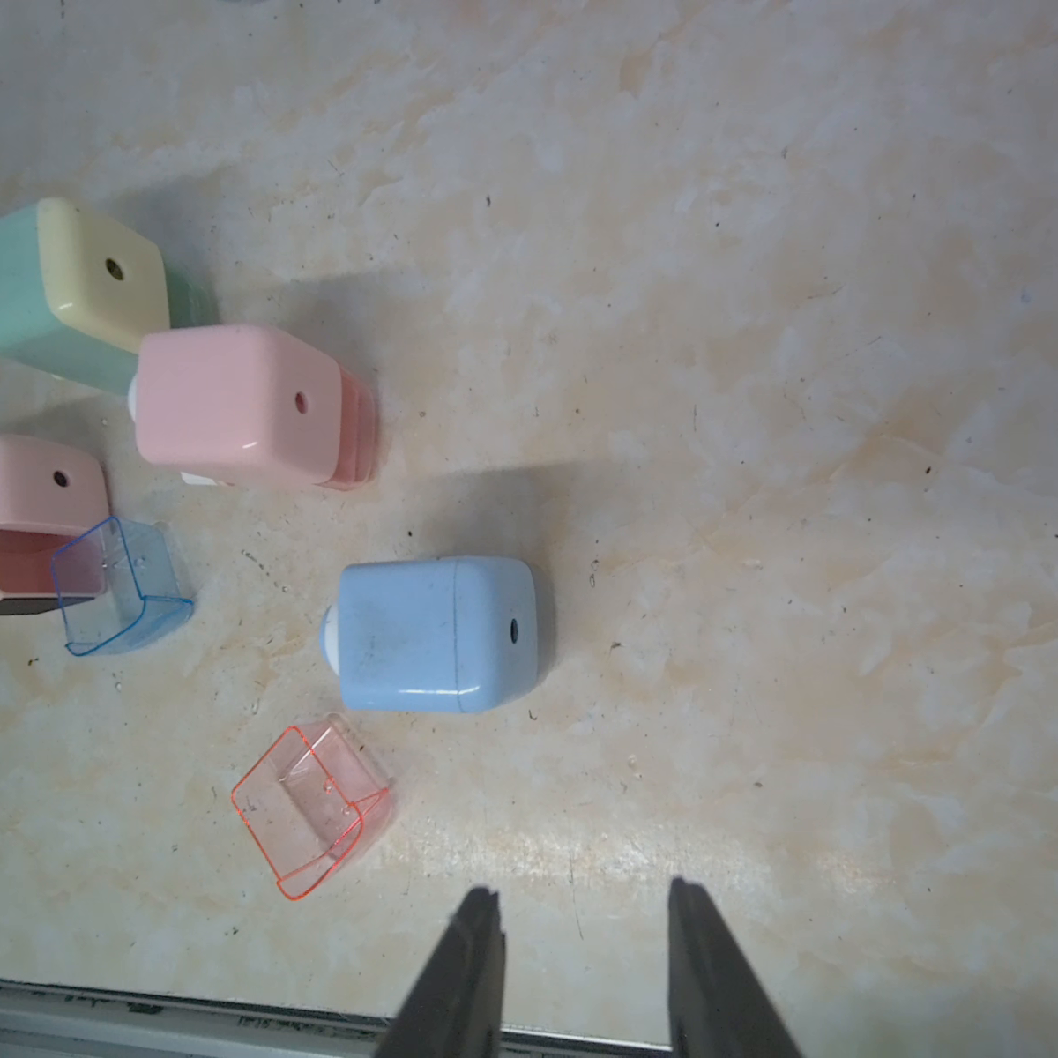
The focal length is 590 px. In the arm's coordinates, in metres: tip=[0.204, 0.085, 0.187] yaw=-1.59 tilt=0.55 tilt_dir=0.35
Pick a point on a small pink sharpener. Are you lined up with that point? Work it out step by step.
Small pink sharpener: at (251, 409)
Going straight down, the gripper lands at: (678, 701)
Error right in the image ≈ -0.159 m
Error up in the image ≈ 0.113 m
Image right, in the arm's axes = (cos(yaw), sin(yaw)) = (cos(-1.59), sin(-1.59)) = (-0.019, -1.000)
Image up, in the arm's axes = (-sin(yaw), cos(yaw)) = (1.000, -0.019)
Move = error right × image right + error up × image up = -0.159 × (-0.019, -1.000) + 0.113 × (1.000, -0.019) = (0.116, 0.157) m
Target = tip + move = (0.204, 0.085) + (0.116, 0.157) = (0.320, 0.242) m
Distance to move = √(0.116² + 0.157²) = 0.195 m
Lined up (within 0.02 m)? 0.195 ≥ 0.02, so no
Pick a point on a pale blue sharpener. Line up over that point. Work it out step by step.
Pale blue sharpener: at (428, 637)
Going straight down, the gripper lands at: (678, 701)
Error right in the image ≈ -0.083 m
Error up in the image ≈ 0.031 m
Image right, in the arm's axes = (cos(yaw), sin(yaw)) = (cos(-1.59), sin(-1.59)) = (-0.019, -1.000)
Image up, in the arm's axes = (-sin(yaw), cos(yaw)) = (1.000, -0.019)
Move = error right × image right + error up × image up = -0.083 × (-0.019, -1.000) + 0.031 × (1.000, -0.019) = (0.033, 0.082) m
Target = tip + move = (0.204, 0.085) + (0.033, 0.082) = (0.237, 0.167) m
Distance to move = √(0.033² + 0.082²) = 0.088 m
Lined up before the move (within 0.02 m)? 0.088 ≥ 0.02, so no
